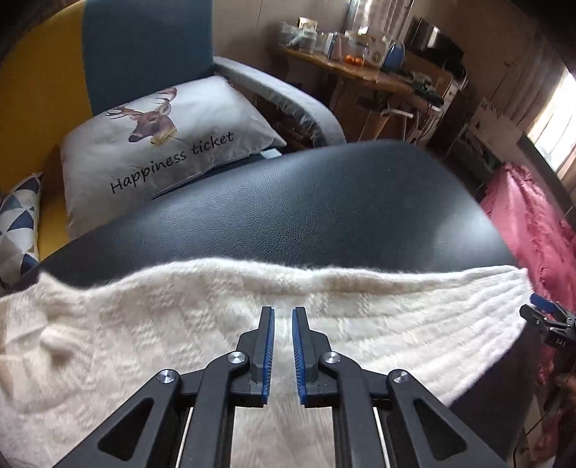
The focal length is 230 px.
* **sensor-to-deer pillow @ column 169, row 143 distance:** 16 inches
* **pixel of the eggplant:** not in the image
